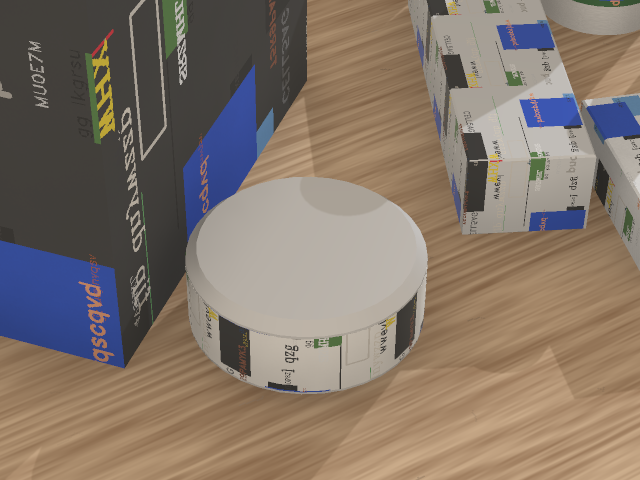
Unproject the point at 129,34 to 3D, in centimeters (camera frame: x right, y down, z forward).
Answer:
(-5.9, -6.4, 49.2)

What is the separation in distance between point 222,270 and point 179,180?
0.042 meters

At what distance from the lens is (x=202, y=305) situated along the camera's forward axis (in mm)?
539

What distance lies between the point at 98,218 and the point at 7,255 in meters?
0.045

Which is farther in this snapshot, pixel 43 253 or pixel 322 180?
pixel 322 180

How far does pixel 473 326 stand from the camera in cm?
57.2

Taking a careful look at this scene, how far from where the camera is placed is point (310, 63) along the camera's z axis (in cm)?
70.0

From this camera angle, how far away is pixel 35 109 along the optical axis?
49.0 centimetres

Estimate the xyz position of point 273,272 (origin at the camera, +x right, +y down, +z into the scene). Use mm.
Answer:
(-16, 11, 541)

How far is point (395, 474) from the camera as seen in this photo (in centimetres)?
51.8

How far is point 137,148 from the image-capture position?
51.9 cm

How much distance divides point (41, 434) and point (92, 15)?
15.0cm

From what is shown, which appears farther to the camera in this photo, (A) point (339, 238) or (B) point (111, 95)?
(A) point (339, 238)

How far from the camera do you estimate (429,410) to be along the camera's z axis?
1.771ft

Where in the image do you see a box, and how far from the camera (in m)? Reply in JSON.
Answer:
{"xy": [504, 115], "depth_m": 0.609}

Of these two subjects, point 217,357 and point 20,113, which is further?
point 217,357

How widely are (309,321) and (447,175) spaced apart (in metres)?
0.139

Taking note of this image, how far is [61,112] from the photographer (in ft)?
1.598
